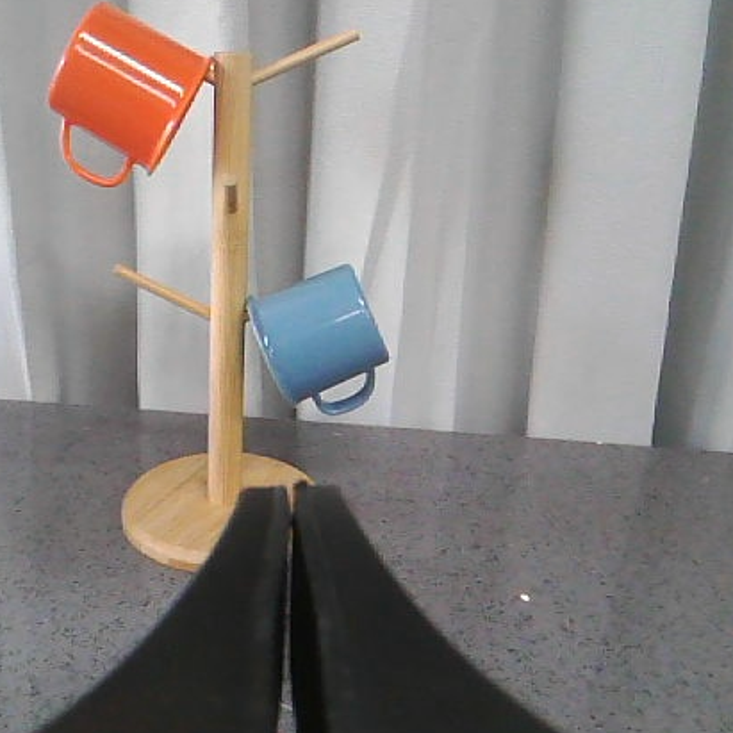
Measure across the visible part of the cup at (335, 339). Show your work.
Real span ~ 6.6 cm
Opposite edges: (269, 366), (375, 324)
Span in the image = sqrt((375 - 269)**2 + (366 - 324)**2) = 114 px
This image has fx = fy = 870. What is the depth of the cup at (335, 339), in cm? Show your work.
Depth = focal length * real span / span in the image = 870 * 6.6 / 114 = 50.4 cm
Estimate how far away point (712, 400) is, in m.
0.670
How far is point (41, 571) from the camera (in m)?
0.503
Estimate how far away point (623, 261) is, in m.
0.625
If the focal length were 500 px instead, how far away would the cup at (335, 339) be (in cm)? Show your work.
Depth = focal length * real span / span in the image = 500 * 6.6 / 114 = 28.9 cm
